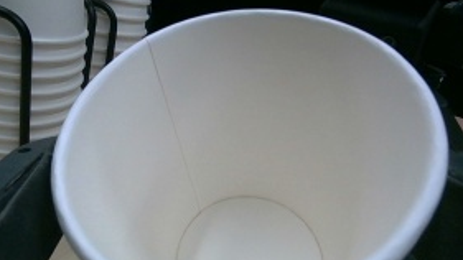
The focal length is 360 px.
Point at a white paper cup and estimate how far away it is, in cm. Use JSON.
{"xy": [247, 186], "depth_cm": 14.1}
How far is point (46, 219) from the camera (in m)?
0.079
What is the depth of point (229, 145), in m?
0.133
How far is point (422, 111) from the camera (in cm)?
8.0
